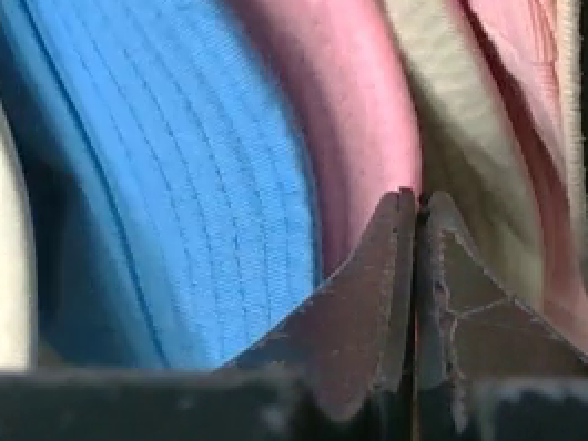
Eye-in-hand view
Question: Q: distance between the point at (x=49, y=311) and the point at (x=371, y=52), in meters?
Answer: Just about 0.113 meters.

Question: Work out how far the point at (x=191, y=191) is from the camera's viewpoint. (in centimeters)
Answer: The point at (x=191, y=191) sits about 16.8 centimeters away.

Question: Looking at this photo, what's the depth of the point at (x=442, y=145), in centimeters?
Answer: The camera is 14.0 centimeters from the point at (x=442, y=145).

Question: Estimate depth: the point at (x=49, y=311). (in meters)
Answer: That's 0.214 meters.

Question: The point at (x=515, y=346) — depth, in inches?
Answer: Maybe 3.3 inches.

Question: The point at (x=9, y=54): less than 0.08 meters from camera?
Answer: no

